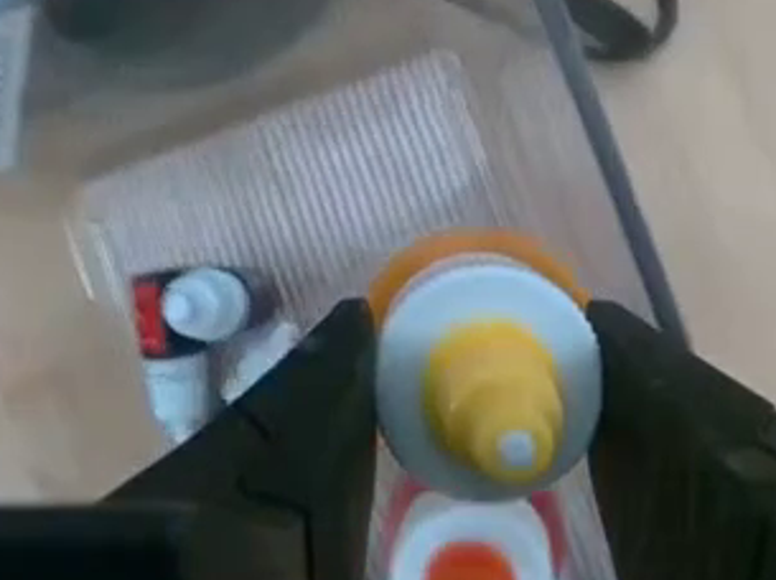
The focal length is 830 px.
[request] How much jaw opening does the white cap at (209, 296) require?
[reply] 0.023 m
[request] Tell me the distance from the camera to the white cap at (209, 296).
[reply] 0.212 m
